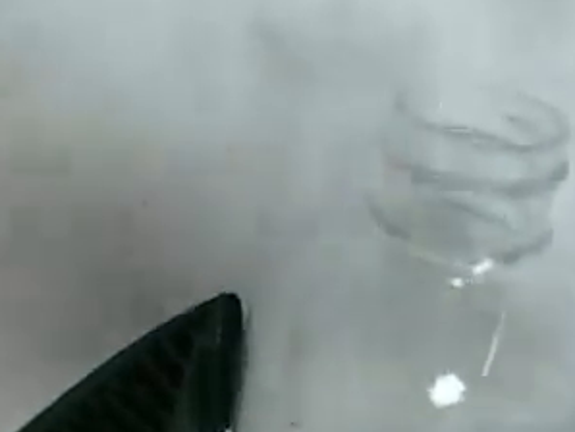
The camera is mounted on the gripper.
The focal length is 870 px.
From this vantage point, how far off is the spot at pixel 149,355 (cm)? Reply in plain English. The picture puts the spot at pixel 149,355 at a depth of 11.9 centimeters.
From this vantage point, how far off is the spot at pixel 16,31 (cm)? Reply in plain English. The picture puts the spot at pixel 16,31 at a depth of 11.8 centimeters.
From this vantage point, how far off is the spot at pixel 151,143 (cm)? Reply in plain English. The picture puts the spot at pixel 151,143 at a depth of 12.4 centimeters.
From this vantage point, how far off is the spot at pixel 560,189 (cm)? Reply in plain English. The picture puts the spot at pixel 560,189 at a depth of 12.5 centimeters.
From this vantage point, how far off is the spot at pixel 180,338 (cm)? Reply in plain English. The picture puts the spot at pixel 180,338 at a depth of 12.4 centimeters.
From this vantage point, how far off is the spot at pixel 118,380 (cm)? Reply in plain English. The picture puts the spot at pixel 118,380 at a depth of 11.3 centimeters.
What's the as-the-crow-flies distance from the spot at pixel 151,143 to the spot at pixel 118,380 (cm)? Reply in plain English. Going straight from the spot at pixel 151,143 to the spot at pixel 118,380 covers 3.4 centimeters.
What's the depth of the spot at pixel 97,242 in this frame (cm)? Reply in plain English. The depth of the spot at pixel 97,242 is 13.0 centimeters.
